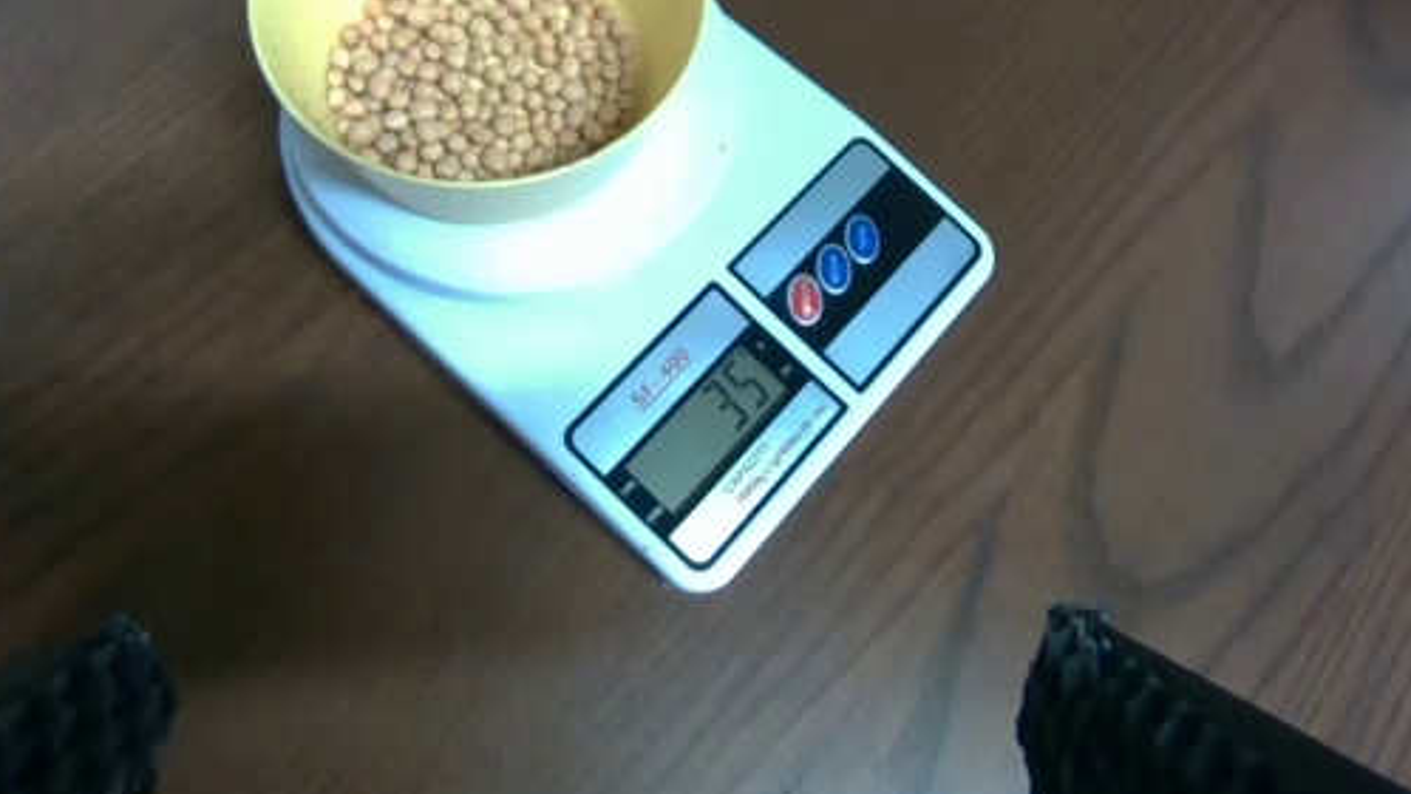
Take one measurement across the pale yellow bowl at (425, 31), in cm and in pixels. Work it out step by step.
Actual size ≈ 11.7 cm
Endpoints: (253, 31), (698, 31)
Size in pixels = 698 - 253 = 445 px
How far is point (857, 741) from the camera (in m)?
0.253
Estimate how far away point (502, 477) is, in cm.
27.4
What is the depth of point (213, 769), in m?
0.242
